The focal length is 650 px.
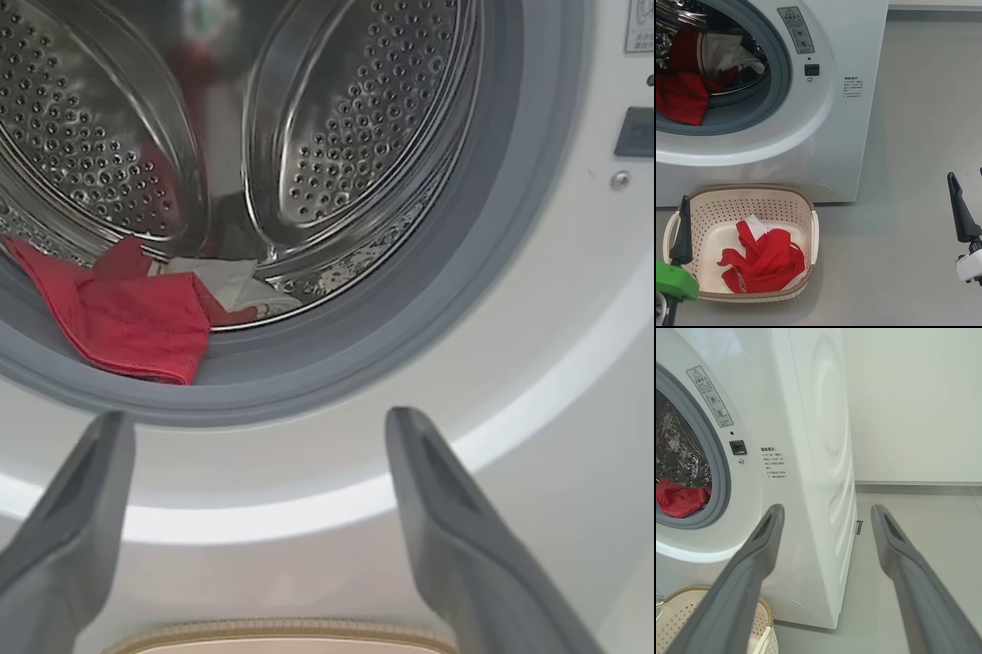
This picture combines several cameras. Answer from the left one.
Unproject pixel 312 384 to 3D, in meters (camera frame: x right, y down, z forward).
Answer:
(-0.008, 0.030, 0.330)

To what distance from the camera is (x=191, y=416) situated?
328 millimetres

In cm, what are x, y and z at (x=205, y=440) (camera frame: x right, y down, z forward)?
(-6.4, 6.0, 33.3)

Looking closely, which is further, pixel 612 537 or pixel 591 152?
pixel 612 537

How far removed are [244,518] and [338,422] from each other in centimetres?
8.2

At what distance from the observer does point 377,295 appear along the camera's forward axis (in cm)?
31.3

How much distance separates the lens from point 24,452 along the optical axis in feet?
1.052

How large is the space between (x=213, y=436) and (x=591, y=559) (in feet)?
0.827

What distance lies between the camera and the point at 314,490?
35.3cm

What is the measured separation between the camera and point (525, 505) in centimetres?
37.8

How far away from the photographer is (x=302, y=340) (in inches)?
12.75

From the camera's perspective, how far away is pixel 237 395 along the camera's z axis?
1.076 feet

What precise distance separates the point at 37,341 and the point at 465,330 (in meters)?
0.206

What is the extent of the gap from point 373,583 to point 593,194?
26.5 centimetres

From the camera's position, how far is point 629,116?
0.273 metres

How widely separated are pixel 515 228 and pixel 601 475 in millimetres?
163

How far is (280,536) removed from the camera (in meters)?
0.371

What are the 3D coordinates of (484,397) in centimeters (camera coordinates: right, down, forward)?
(7.7, 3.6, 33.0)

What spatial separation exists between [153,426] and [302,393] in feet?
0.261
